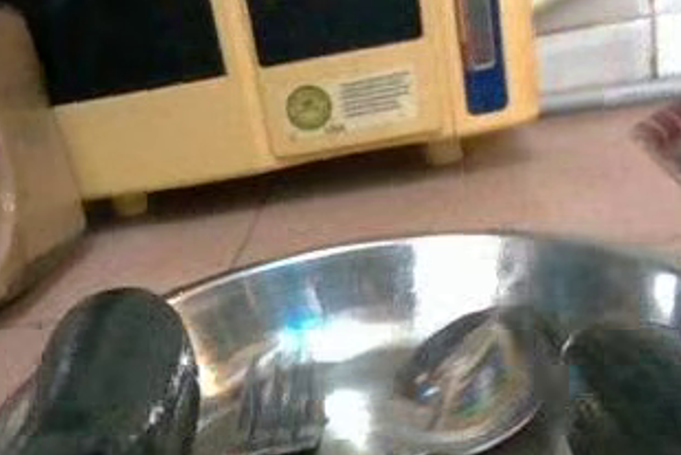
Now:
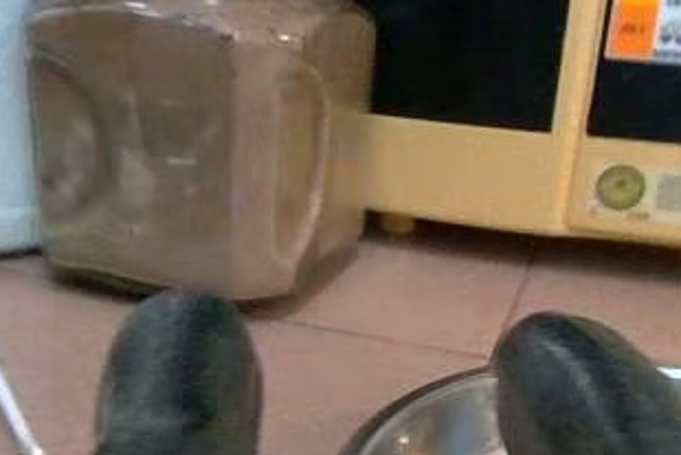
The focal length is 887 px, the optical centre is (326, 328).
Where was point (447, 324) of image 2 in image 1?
[174, 281]
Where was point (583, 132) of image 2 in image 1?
[256, 66]
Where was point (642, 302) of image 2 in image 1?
[364, 208]
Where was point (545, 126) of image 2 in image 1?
[220, 70]
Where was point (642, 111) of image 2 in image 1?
[301, 30]
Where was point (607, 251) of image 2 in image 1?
[333, 174]
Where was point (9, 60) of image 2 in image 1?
out of view
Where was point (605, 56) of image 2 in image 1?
out of view
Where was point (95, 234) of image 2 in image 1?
out of view
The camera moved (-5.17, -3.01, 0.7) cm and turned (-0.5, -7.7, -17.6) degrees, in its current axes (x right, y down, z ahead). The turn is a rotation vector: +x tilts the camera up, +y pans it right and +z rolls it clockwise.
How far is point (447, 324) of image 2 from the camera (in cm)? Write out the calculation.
Match in image 1: (174, 281)
Lens distortion: small
With the camera's turn undone = (174, 281) rotated by (0.5, 7.7, 17.6) degrees = (315, 249)
Disparity in x = 315 - 447 = -132 px
Pixels from centre = 315 - 326 = -11 px
Depth = (focal length × move right - pixels from centre × move ahead) / disparity = (887 × (-5.17) - (-11) × 0.7) / (-132) = (-4585.79 - (-7.7)) / (-132) = -4578.09 / (-132) = 34.7 cm
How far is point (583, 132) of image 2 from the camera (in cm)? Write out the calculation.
Match in image 1: (256, 66)
Lens distortion: small
With the camera's turn undone = (256, 66) rotated by (0.5, 7.7, 17.6) degrees = (458, 66)
Disparity in x = 458 - 583 = -125 px
Pixels from centre = 458 - 326 = 132 px
Depth = (focal length × move right - pixels from centre × move ahead) / disparity = (887 × (-5.17) - 132 × 0.7) / (-125) = (-4585.79 - 92.4) / (-125) = -4678.19 / (-125) = 37.4 cm
